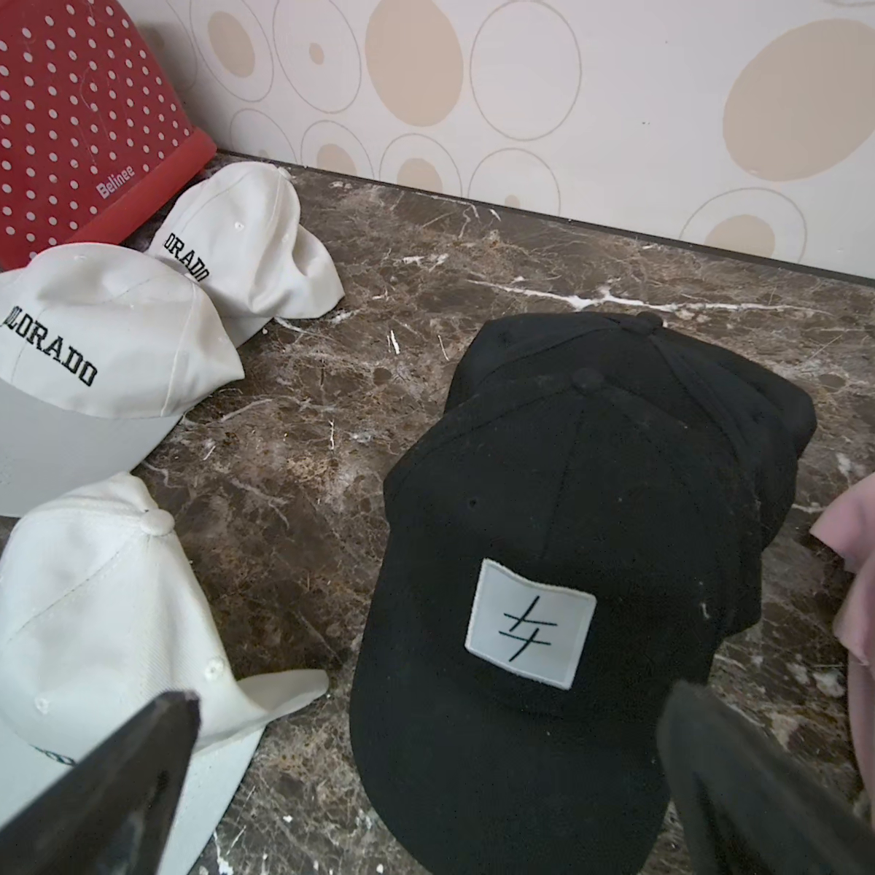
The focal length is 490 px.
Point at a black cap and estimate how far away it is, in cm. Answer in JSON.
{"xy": [563, 578], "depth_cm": 20.1}
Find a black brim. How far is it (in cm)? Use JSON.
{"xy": [504, 791], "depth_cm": 22.4}
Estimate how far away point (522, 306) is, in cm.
42.4
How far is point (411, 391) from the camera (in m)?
0.385
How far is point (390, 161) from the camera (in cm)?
56.1
